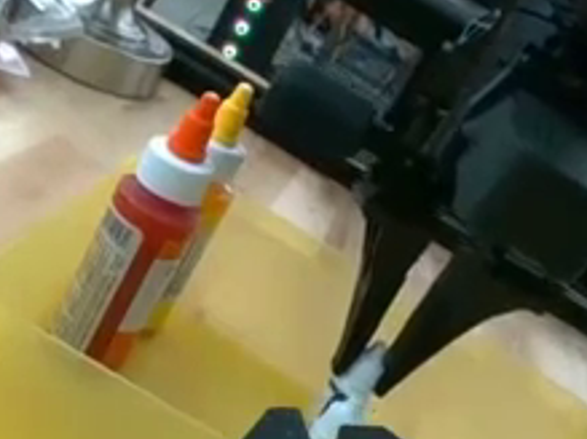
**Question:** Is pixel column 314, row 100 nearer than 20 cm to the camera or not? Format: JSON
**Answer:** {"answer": false}

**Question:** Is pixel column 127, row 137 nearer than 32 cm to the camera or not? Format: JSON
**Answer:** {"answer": false}

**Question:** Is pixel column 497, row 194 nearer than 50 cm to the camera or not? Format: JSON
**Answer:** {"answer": true}

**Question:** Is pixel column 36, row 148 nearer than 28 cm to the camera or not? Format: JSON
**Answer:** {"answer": false}

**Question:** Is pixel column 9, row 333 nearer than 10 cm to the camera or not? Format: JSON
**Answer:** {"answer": false}

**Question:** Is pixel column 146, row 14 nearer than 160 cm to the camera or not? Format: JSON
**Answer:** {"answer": true}

